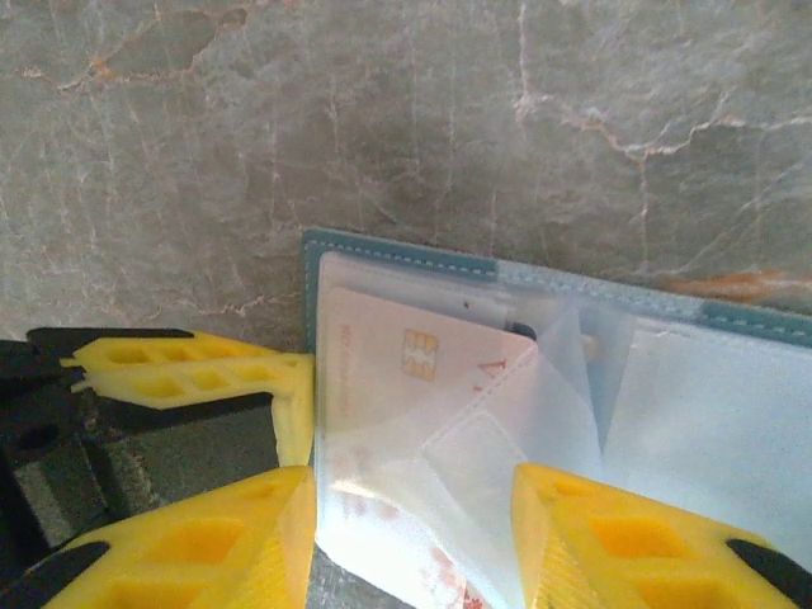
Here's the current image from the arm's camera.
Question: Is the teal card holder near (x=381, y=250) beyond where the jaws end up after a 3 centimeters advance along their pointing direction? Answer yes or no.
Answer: Yes

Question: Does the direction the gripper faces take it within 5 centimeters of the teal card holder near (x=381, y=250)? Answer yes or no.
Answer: Yes

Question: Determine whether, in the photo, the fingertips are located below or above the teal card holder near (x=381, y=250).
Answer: Below

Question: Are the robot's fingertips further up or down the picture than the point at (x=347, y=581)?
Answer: Up

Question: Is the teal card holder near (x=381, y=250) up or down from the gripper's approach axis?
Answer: Up

